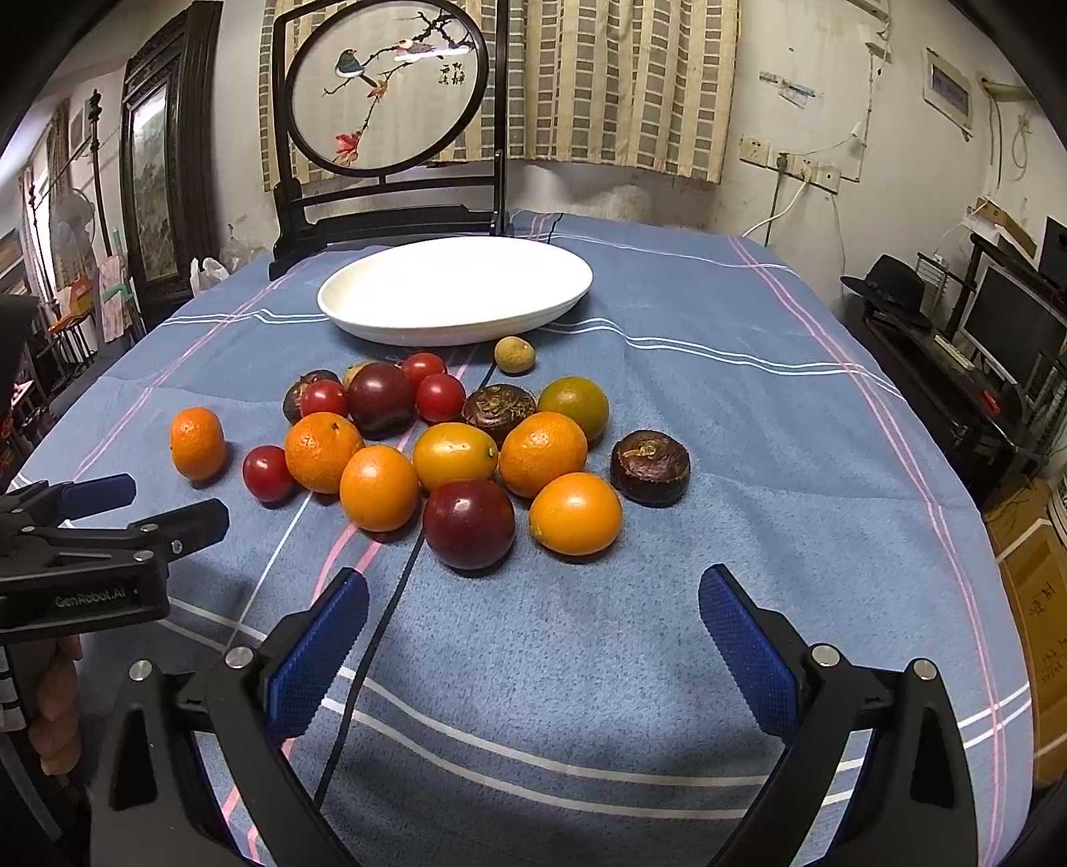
Question: To grasp the orange citrus located at (576,514), what opening width is needed in cm?
Answer: 3.9

Question: Estimate the dark red plum located at (469,524)'s real width, not how big it looks in the image. Use cm.
Answer: 3.7

Question: Can you tell how far the object located at (514,354) is from the camera in cm?
Answer: 27.3

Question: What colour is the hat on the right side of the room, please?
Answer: Black

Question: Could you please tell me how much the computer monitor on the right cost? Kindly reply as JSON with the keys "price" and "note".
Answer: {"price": null, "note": "The price of the monitor can't be told from the photo."}

Question: Which of the dark red plum located at (469,524) or the small red tomatoes located at (440,397) is the shorter distance from the camera?
Answer: dark red plum

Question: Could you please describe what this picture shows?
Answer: A cluster of assorted fruit and an oval dish sit on a cloth-covered table in a cluttered room, with gripper jaws visible in the foreground.

